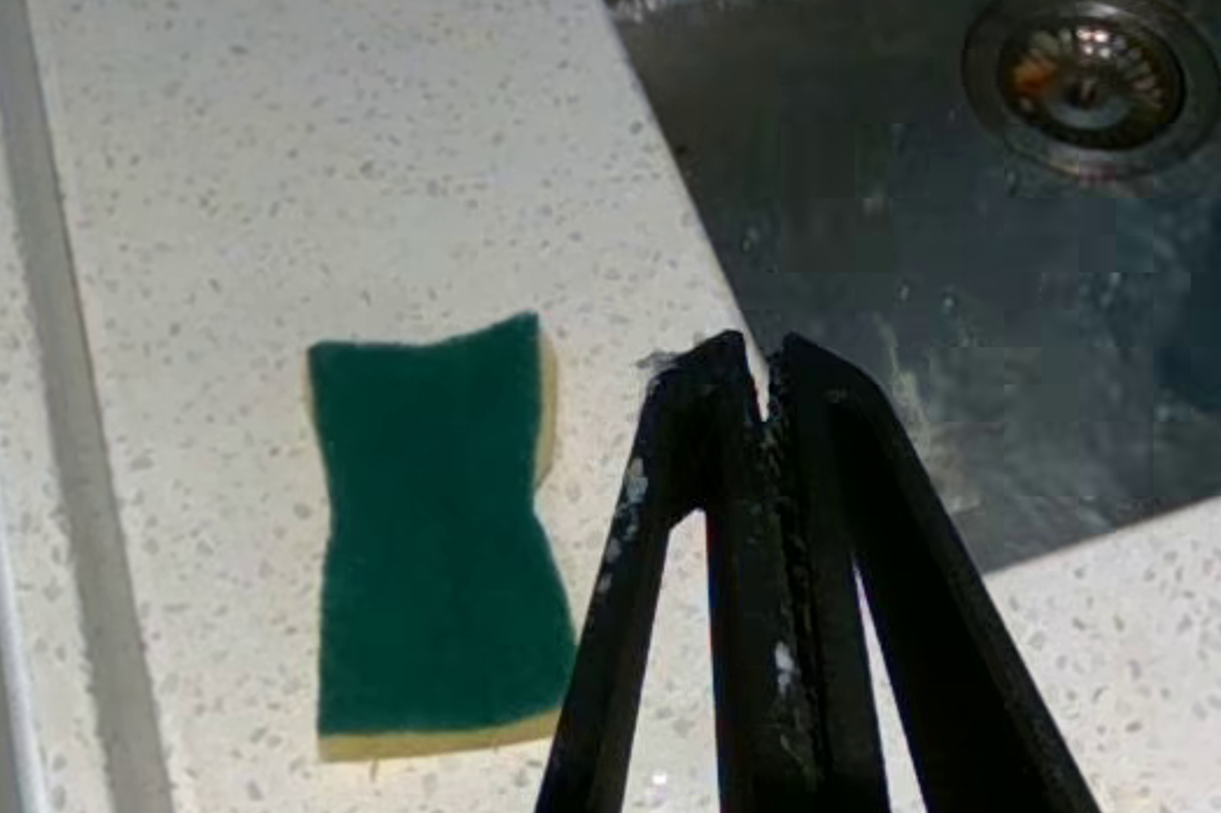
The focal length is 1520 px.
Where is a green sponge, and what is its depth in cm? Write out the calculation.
Position in the image: (429, 413)
Opposite edges: (330, 545), (541, 530)
Apparent size = √((541 − 330)² + (545 − 530)²) = 212 px
True size ≈ 4.7 cm
Depth = focal length × true size / apparent size = 1520 × 4.7 / 212 = 33.7 cm
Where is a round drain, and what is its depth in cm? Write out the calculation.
Position in the image: (1091, 75)
Opposite edges: (978, 22), (1210, 129)
Apparent size = √((1210 − 978)² + (129 − 22)²) = 255 px
True size ≈ 11.9 cm
Depth = focal length × true size / apparent size = 1520 × 11.9 / 255 = 70.9 cm
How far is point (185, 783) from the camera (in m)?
0.32
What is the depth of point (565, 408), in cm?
35.5
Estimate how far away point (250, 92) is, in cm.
40.8
